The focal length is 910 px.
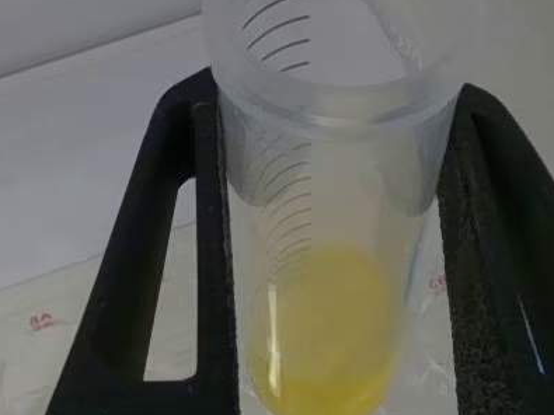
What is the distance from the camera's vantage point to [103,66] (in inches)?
16.46

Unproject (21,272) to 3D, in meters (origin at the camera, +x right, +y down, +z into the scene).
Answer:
(-0.100, 0.025, 0.355)

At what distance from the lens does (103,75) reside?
0.41 metres

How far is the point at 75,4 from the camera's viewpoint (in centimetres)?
41.2

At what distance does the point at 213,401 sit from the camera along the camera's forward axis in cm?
8.0

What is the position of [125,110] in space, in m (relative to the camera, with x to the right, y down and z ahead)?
(-0.067, -0.044, 0.399)

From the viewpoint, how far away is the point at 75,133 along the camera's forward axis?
1.288 ft

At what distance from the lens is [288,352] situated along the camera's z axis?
0.15 m

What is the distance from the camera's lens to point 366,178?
0.11 m

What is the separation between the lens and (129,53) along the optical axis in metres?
0.42

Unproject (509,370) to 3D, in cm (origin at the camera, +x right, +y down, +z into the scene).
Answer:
(2.1, 1.4, 8.2)

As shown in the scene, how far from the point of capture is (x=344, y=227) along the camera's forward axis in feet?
0.40
